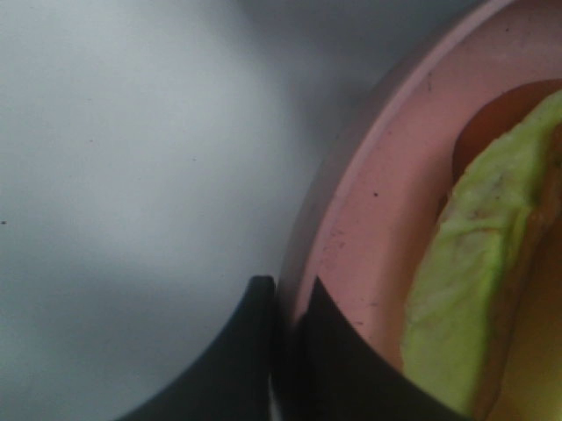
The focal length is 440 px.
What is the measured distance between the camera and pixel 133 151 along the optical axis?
19.9 cm

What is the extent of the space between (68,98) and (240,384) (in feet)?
0.52

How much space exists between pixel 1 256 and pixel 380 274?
15.5cm

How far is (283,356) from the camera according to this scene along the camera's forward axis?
9.6 cm

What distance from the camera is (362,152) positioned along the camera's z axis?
0.09 metres

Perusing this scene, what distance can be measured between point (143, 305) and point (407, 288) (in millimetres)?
137

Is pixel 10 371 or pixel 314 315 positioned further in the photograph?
pixel 10 371

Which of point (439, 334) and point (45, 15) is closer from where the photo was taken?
point (439, 334)

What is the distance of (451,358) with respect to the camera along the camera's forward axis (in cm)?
11.8

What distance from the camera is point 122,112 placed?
7.65 inches

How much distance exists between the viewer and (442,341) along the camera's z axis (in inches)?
4.66

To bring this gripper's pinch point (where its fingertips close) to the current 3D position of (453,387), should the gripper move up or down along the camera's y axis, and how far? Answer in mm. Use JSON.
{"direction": "down", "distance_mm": 21}

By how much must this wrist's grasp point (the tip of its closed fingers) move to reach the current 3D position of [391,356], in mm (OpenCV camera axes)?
(32, 17, 10)

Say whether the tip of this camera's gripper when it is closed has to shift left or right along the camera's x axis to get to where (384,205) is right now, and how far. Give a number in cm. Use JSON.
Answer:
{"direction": "right", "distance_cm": 2.9}

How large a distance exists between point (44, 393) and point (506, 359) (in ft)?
0.63

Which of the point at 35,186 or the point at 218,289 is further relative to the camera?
the point at 218,289

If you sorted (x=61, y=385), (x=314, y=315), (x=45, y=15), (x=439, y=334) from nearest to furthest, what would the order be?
(x=314, y=315) < (x=439, y=334) < (x=45, y=15) < (x=61, y=385)

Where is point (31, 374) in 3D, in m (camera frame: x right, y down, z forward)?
(-0.111, 0.081, 0.197)

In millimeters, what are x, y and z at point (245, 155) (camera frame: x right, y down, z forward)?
(-18, -20, 224)

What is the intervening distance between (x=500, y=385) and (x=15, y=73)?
0.20 m

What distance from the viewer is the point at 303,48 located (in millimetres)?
228

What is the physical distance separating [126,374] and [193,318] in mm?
40

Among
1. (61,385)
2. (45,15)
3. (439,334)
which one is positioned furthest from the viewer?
(61,385)

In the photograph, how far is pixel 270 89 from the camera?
224 mm

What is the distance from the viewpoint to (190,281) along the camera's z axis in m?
0.22

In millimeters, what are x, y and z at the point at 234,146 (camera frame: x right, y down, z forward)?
(-23, -24, 220)

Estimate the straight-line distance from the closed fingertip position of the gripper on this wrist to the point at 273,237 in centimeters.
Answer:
12.0
